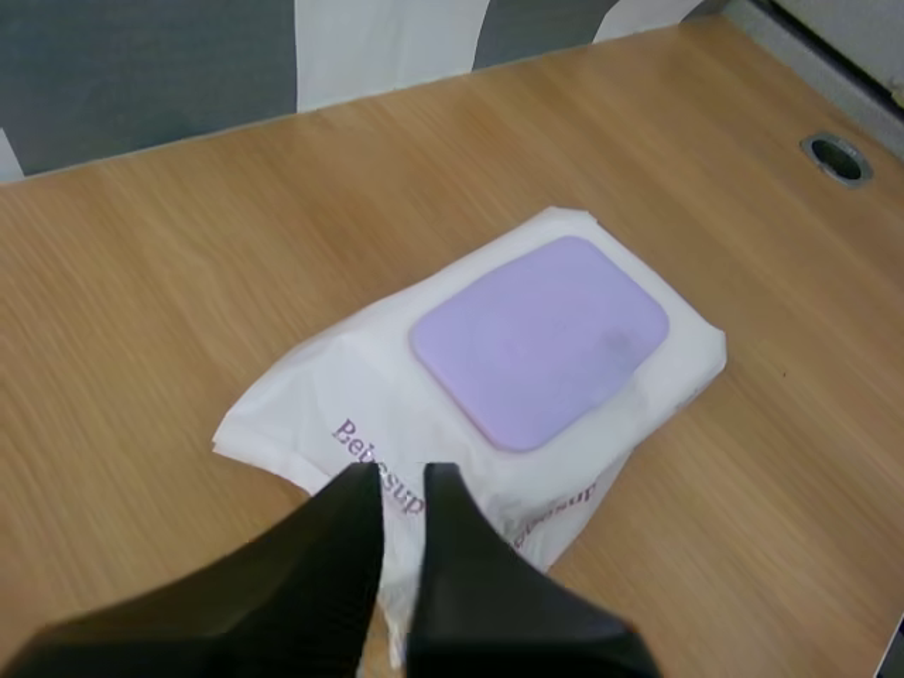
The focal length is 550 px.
Keeping the lilac lid where it is, which way must the white wipe be moved to reach it, right or left?
1: right
2: left
1
Is the lilac lid under 0.17 m wide?
1: Yes
2: No
1
